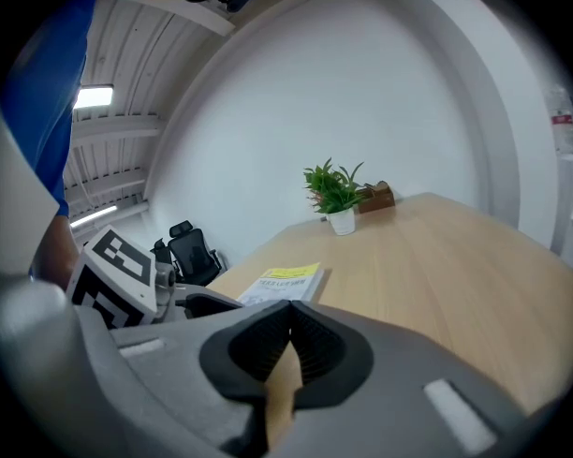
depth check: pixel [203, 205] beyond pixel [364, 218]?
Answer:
Yes
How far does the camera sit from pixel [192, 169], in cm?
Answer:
151.5 centimeters.
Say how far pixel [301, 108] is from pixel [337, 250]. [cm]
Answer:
Looks like 95.9 centimeters.
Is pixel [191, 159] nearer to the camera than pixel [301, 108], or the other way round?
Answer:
The closer one is pixel [301, 108].
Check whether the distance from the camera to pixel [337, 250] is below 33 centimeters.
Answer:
No
